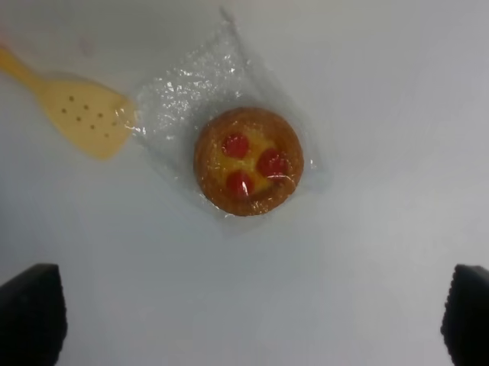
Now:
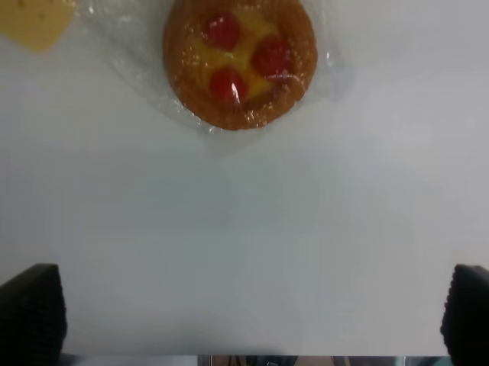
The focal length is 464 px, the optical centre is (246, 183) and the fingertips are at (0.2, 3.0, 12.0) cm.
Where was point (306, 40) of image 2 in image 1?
[295, 152]
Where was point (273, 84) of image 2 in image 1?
[271, 182]
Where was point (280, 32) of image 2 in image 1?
[276, 146]
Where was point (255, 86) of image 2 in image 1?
[259, 184]
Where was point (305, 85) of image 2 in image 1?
[295, 183]
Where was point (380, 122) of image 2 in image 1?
[355, 210]
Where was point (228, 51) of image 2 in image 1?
[240, 159]
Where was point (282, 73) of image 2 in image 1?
[278, 174]
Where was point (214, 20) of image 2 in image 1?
[230, 139]
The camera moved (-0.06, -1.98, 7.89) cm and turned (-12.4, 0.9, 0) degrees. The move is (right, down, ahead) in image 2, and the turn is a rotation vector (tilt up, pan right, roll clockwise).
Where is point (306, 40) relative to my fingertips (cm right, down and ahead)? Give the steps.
Match in image 1: (295, 152)
Lens distortion: small
Corrected for the turn = (295, 152) rotated by (12.4, -0.9, 0) degrees = (289, 48)
Disparity in x = 289 - 306 = -17 px
Pixels from centre = 289 - 246 = 43 px
Depth = (focal length * move right - pixels from centre * move ahead) / disparity = (464 * (-0.06) - 43 * 7.89) / (-17) = (-27.84 - 339.27) / (-17) = -367.11 / (-17) = 21.6 cm
Right of the camera = (x - centre x) * depth / focal length = (306 - 246) * 21.6 / 464 = 2.8 cm
Down from the camera = (y - centre y) * depth / focal length = (40 - 183) * 21.6 / 464 = -6.7 cm
From the fingertips = (right, down, depth) - fingertips = (2.8, -6.7, 21.6) - (0.2, 3.0, 12.0) = (2.6, -9.7, 9.6) cm
Is that point where the fingertips would close? no
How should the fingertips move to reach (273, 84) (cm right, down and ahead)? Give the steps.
Match in image 1: (271, 182)
Lens distortion: small
Corrected for the turn = (271, 182) rotated by (12.4, -0.9, 0) degrees = (264, 80)
Disparity in x = 264 - 273 = -9 px, too small to triangulate
Estimated depth ≈ 21.8 cm
Right of the camera = (x - centre x) * depth / focal length = (273 - 246) * 21.8 / 464 = 1.3 cm
Down from the camera = (y - centre y) * depth / focal length = (84 - 183) * 21.8 / 464 = -4.7 cm
From the fingertips = (right, down, depth) - fingertips = (1.3, -4.7, 21.8) - (0.2, 3.0, 12.0) = (1.1, -7.7, 9.8) cm
Is that point where the fingertips would close? no
